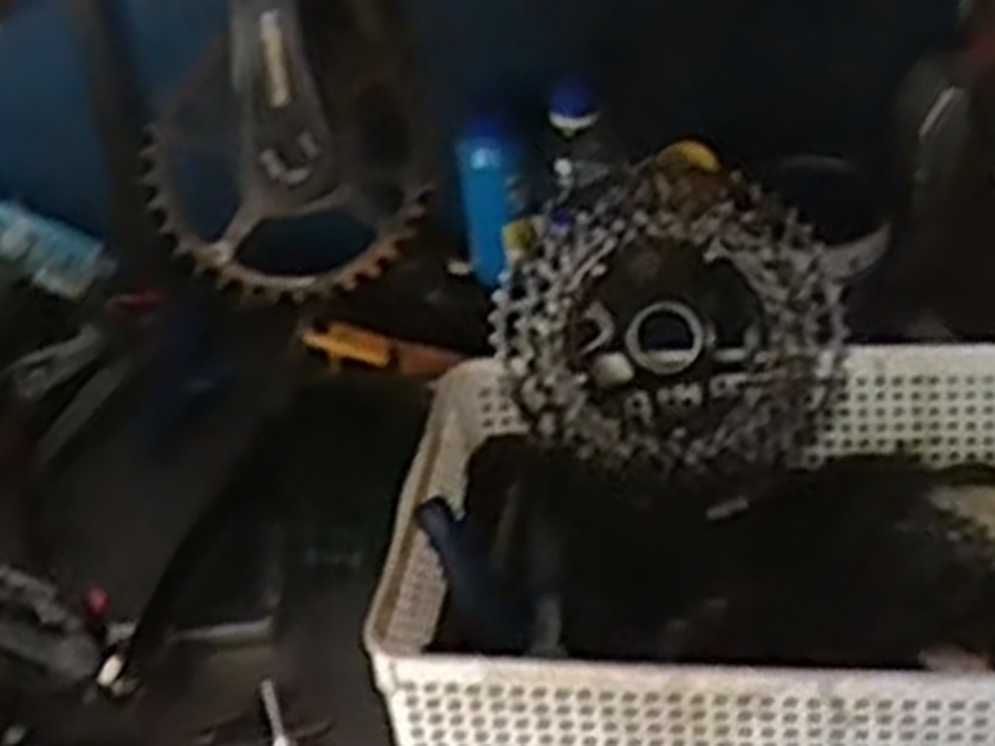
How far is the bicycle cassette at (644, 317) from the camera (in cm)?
86.5
